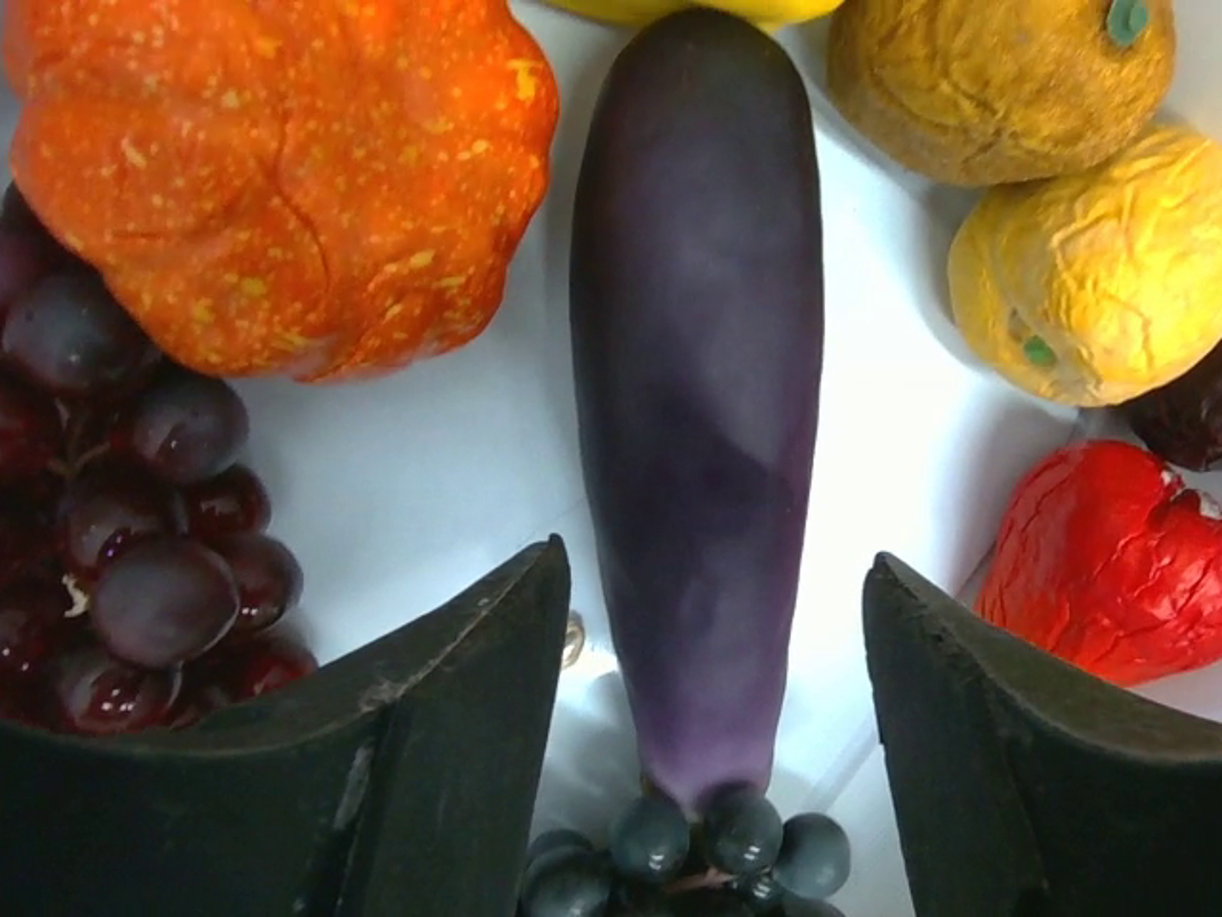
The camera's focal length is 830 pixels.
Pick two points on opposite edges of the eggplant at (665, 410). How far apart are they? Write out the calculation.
True span ≈ 4.6 cm
Edge pixels: (579, 410), (818, 410)
Span in pixels = 818 - 579 = 239 px
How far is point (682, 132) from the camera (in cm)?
14.1
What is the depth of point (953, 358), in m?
0.208
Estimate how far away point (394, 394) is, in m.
0.179
